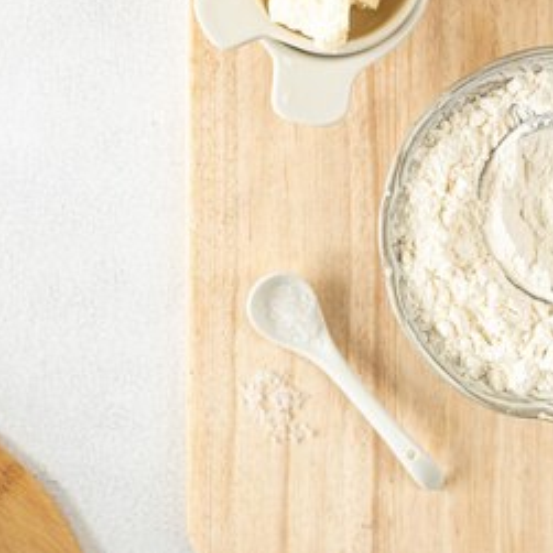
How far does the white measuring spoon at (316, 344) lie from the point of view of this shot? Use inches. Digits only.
36.5
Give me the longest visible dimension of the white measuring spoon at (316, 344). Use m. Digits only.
0.118
